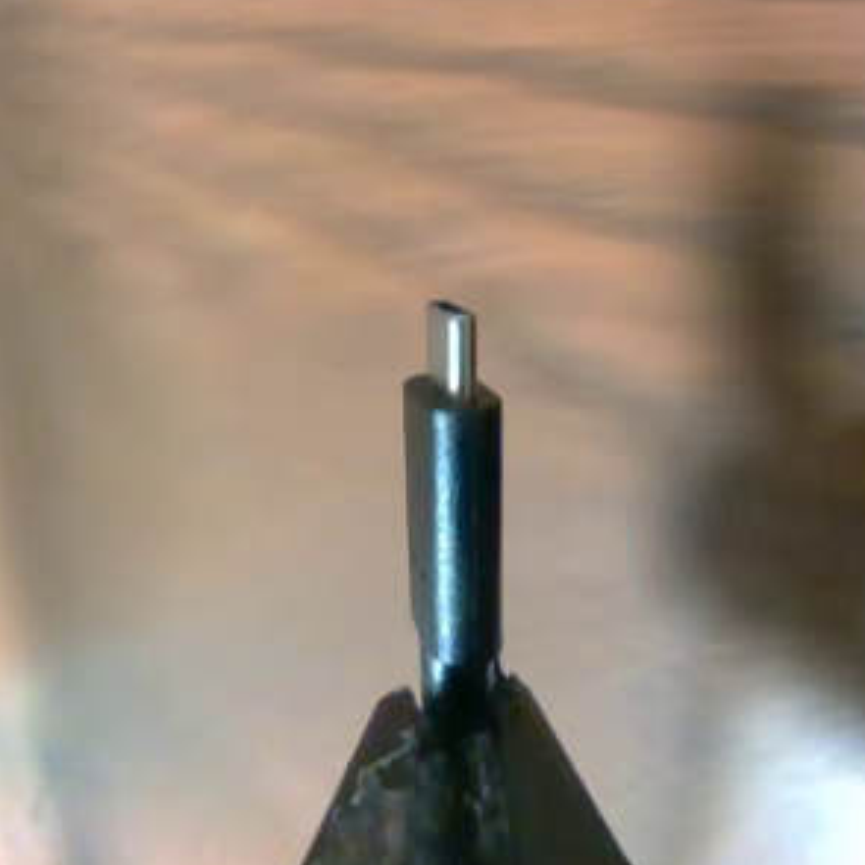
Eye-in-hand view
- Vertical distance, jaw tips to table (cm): 3.5
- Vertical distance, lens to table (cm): 8.6
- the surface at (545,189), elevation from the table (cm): 0.0
